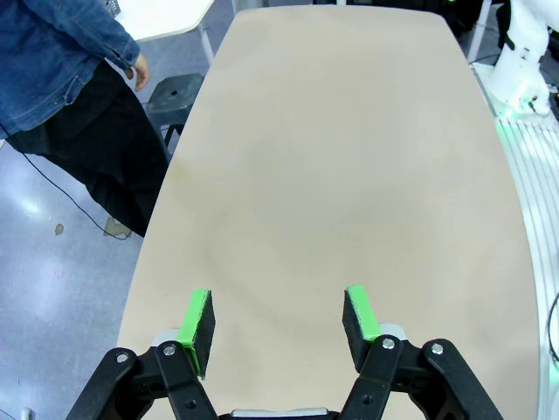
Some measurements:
the depth at the point at 318,116? Give it in mm.
The camera is 539 millimeters from the point at 318,116.
Determine the distance from the point at 52,15 to the point at 127,248. Give it in mm.
Somewhere around 1250 millimeters.
Taking 580 millimeters as the threshold, is the point at 225,250 beyond it from the camera? True or false?
False.
Which of the point at 127,248 or the point at 184,283 is the shorter distance from the camera?
Looks like the point at 184,283.
Camera distance of the point at 437,264? Give it in mm.
389 millimeters, roughly.
